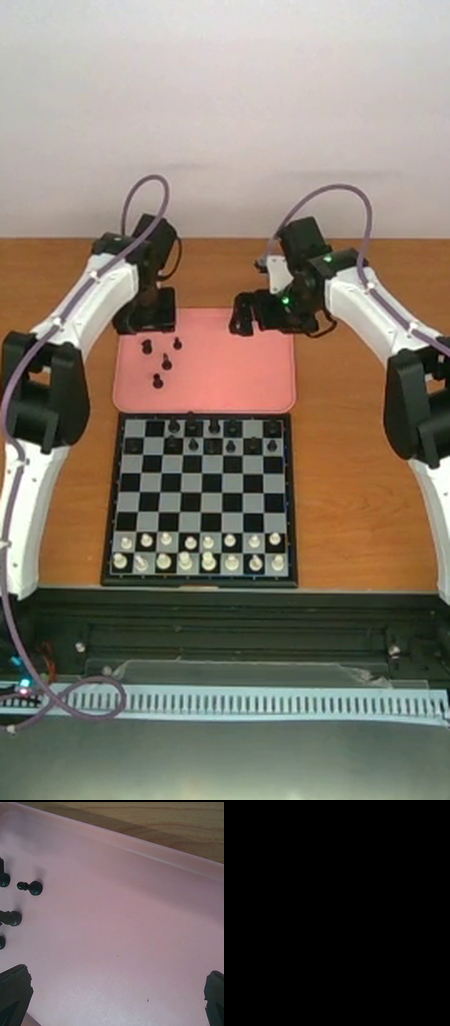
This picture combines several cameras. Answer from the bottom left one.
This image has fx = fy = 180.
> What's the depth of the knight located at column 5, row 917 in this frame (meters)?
Depth: 0.198 meters.
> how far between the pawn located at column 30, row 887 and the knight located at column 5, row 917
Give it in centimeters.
I get 4.4 centimeters.
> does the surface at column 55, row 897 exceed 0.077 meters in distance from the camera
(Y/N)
Y
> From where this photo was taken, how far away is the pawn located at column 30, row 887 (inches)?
Approximately 7.5 inches.
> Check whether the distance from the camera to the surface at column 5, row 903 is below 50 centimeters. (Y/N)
Y
